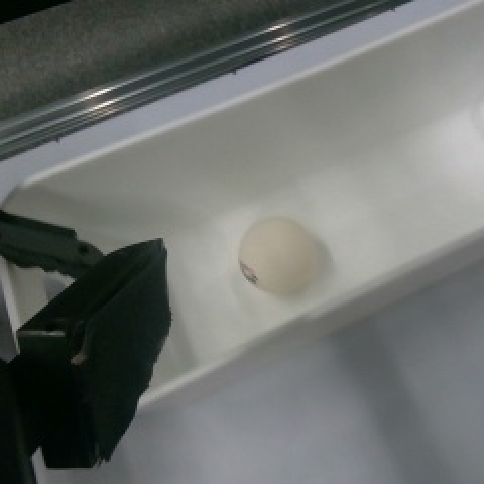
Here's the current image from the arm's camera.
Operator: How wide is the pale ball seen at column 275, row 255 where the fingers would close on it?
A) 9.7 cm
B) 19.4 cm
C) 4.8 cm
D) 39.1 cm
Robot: C
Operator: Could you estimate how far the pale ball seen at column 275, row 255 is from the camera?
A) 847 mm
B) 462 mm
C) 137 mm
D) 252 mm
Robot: D
